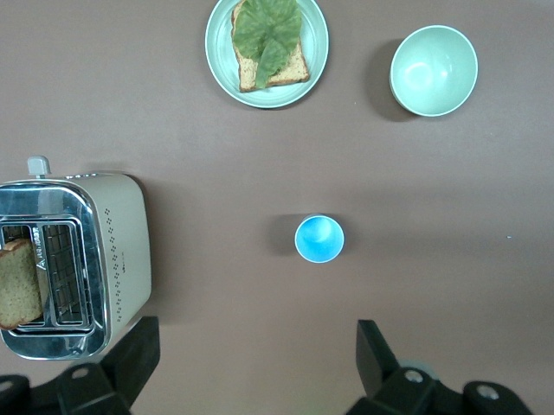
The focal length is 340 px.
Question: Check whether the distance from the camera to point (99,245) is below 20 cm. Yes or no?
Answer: no

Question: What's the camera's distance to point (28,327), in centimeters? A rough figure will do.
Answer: 45 cm

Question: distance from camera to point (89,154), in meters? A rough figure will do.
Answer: 0.59 m

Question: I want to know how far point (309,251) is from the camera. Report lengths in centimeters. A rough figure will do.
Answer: 57 cm

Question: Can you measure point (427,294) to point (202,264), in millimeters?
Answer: 427 mm

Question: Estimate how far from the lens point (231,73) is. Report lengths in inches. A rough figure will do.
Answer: 22 in

